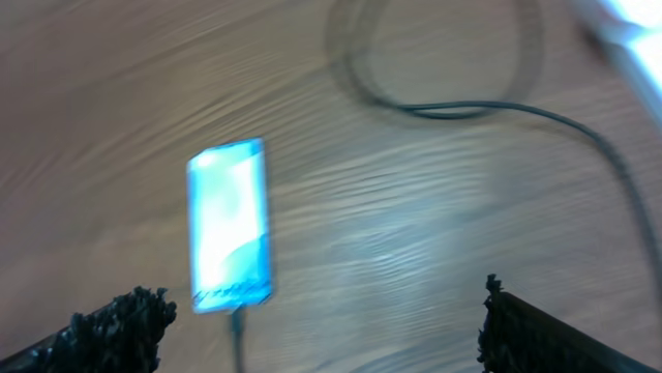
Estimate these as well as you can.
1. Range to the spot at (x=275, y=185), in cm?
33.1 cm
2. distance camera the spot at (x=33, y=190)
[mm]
410 mm
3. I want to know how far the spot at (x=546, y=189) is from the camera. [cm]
27.3 cm
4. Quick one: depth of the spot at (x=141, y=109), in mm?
401 mm
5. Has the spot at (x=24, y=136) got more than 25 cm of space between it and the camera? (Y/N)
Y
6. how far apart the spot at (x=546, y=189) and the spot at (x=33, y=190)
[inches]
22.0 in
